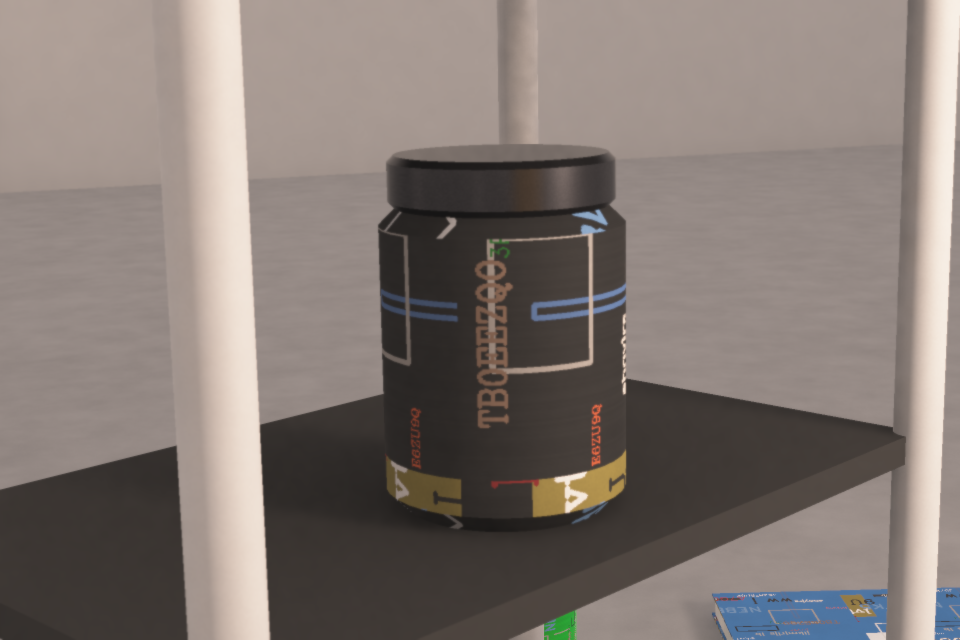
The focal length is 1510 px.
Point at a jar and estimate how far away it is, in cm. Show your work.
Location: (503, 335)
Edges: (382, 337), (625, 337)
Size in pixels = 625 - 382 = 243 px
True size ~ 6.8 cm
Depth = focal length * true size / size in pixels = 1510 * 6.8 / 243 = 42.3 cm
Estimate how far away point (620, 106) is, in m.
3.65
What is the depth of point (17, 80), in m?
3.13
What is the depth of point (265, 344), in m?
1.57
